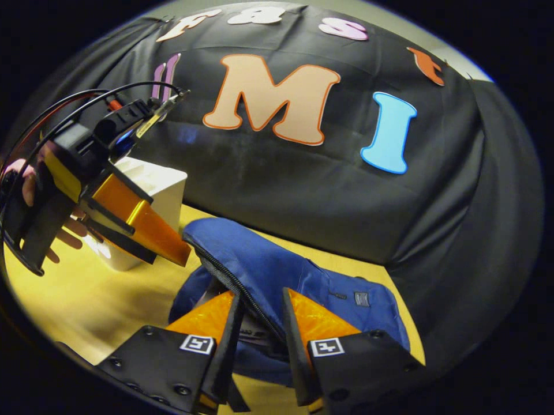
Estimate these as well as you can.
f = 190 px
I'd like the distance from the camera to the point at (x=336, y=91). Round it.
42cm.
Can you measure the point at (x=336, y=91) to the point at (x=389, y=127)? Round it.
20cm.
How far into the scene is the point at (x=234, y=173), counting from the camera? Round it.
57cm.
